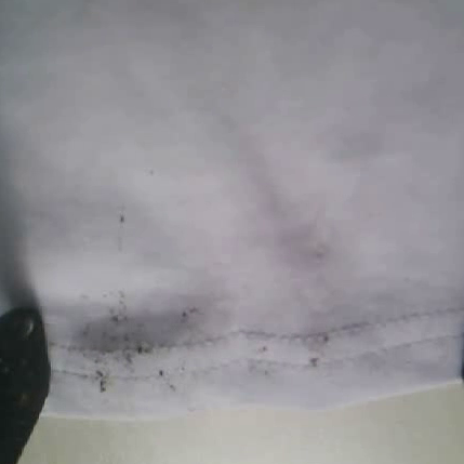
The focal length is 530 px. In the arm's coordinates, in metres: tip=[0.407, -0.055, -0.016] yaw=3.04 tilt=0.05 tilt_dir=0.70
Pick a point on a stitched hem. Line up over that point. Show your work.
Stitched hem: at (256, 361)
Spot straight below the gripper: (261, 341)
Offset right in the picture ≈ 0.000 m
Offset up in the picture ≈ -0.005 m
Picture right, in the arm's axes = (cos(yaw), sin(yaw)) = (cos(3.04), sin(3.04)) = (-0.995, 0.101)
Picture up, in the arm's axes = (-sin(yaw), cos(yaw)) = (-0.101, -0.995)
Move = offset right × picture right + offset up × picture up = 0.000 × (-0.995, 0.101) + (-0.005) × (-0.101, -0.995) = (0.001, 0.005) m
Target = tip + move = (0.407, -0.055) + (0.001, 0.005) = (0.408, -0.050) m
Length of the move = √(0.001² + 0.005²) = 0.005 m
Lined up to begin with (within 0.02 m)? 0.005 < 0.02, so yes
